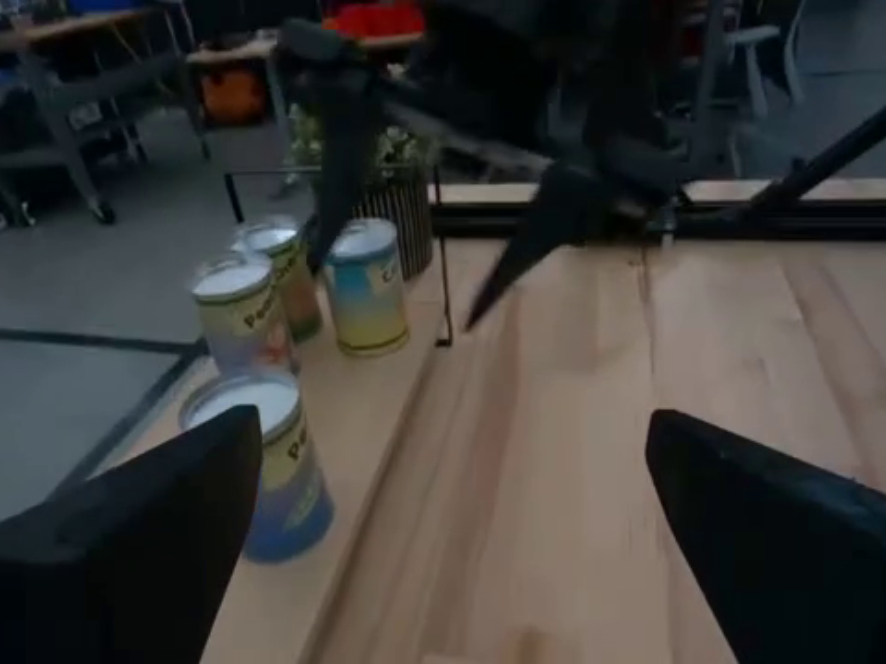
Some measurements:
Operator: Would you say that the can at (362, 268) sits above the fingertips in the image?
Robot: yes
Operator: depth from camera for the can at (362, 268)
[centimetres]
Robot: 46.4
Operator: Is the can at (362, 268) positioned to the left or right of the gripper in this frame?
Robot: left
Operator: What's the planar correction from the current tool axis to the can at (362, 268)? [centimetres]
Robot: 5.1 left, then 5.3 down
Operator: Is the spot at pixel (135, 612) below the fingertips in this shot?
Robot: yes
